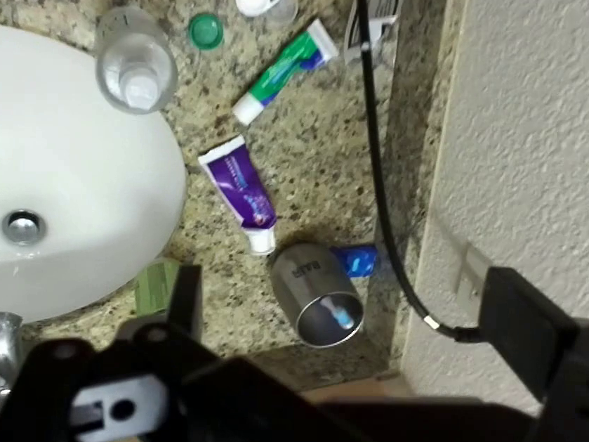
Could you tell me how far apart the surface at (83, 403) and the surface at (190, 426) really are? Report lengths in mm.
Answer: about 23 millimetres
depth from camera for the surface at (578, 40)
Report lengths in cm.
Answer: about 39.3 centimetres
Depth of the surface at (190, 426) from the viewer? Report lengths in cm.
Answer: about 9.6 centimetres
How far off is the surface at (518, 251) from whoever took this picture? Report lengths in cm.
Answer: about 47.2 centimetres
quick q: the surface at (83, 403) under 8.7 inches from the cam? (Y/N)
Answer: Y
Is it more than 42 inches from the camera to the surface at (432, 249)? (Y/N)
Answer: N
